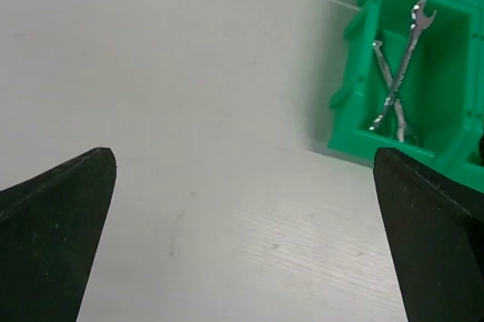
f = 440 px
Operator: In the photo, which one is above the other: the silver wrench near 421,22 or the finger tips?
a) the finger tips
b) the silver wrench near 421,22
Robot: b
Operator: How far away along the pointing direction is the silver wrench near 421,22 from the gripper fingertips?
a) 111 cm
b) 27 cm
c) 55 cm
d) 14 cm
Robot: b
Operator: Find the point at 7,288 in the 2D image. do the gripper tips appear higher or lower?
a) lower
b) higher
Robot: b
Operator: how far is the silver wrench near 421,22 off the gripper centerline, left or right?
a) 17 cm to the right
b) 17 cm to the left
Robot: a
